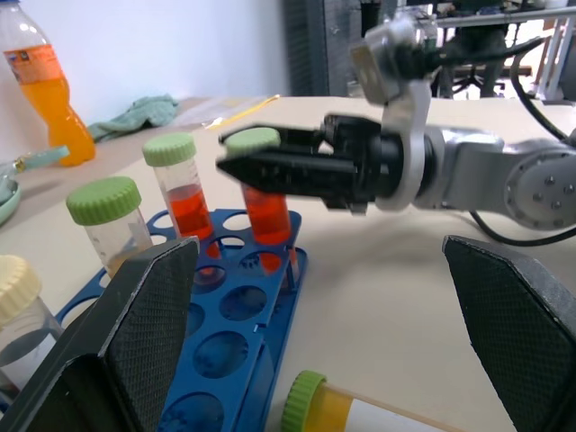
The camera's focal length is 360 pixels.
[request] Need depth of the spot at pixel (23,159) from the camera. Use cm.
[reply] 45.1 cm
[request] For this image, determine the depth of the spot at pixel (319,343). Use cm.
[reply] 22.1 cm
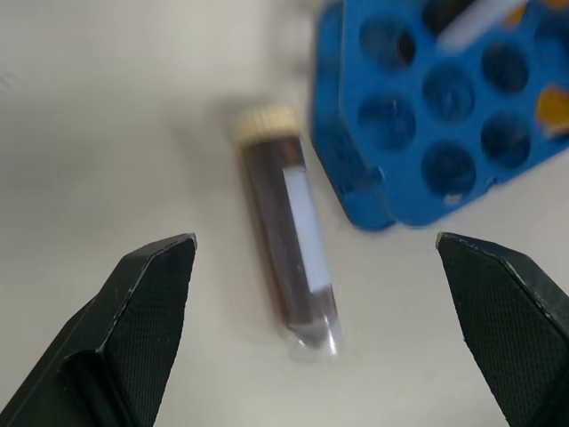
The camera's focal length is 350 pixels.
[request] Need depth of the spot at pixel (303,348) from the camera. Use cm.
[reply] 18.4 cm
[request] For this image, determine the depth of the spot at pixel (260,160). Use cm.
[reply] 16.2 cm
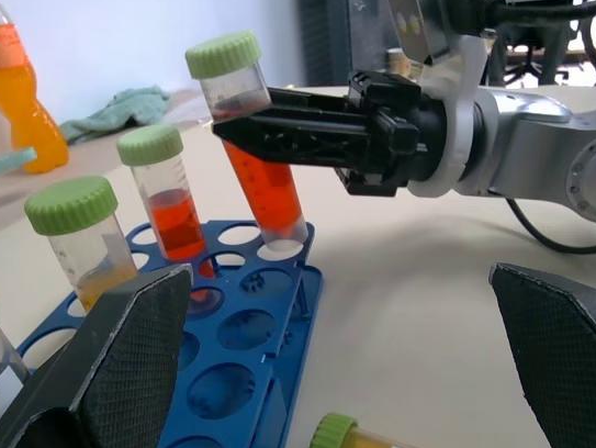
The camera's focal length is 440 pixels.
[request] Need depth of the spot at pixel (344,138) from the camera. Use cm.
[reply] 20.5 cm
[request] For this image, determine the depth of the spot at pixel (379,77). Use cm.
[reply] 22.3 cm
